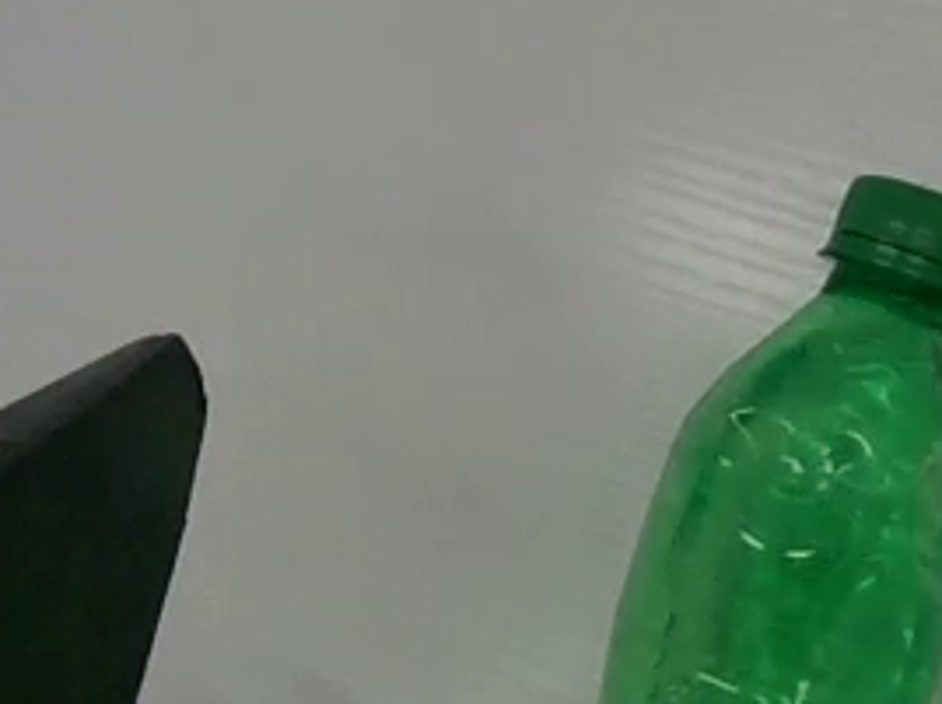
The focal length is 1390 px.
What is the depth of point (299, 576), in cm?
33.8
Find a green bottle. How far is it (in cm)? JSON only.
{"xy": [814, 523], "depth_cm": 24.9}
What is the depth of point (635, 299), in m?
0.317
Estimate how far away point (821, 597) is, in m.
0.247
